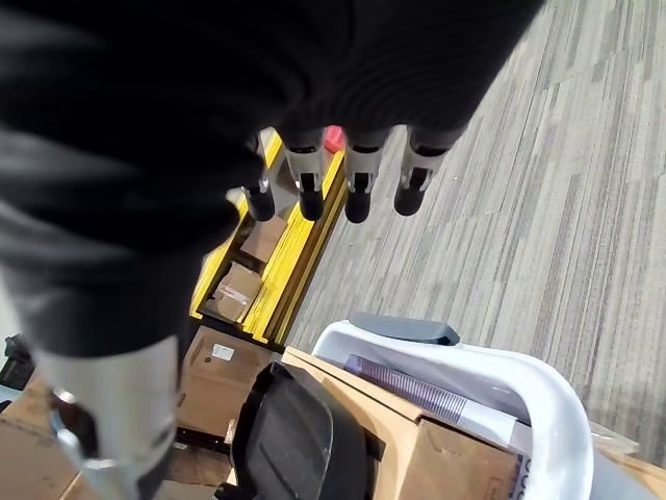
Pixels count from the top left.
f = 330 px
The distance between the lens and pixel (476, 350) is 27.4 centimetres.
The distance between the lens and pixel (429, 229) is 123.5 centimetres.
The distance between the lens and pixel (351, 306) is 148.0 centimetres.
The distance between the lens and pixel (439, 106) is 9.4 centimetres.
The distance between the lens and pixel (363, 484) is 23.7 centimetres.
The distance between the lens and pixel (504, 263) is 88.0 centimetres.
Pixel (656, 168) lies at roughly 65.7 centimetres from the camera.
